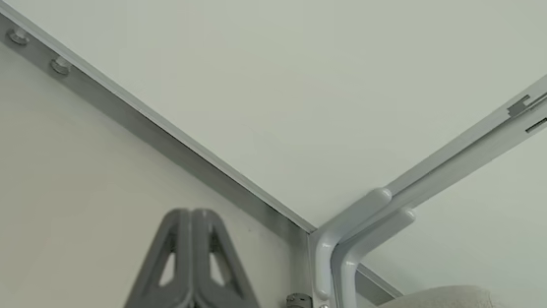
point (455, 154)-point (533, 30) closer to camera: point (533, 30)
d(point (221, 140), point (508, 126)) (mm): 466
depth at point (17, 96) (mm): 723
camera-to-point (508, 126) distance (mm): 868
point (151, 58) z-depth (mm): 777
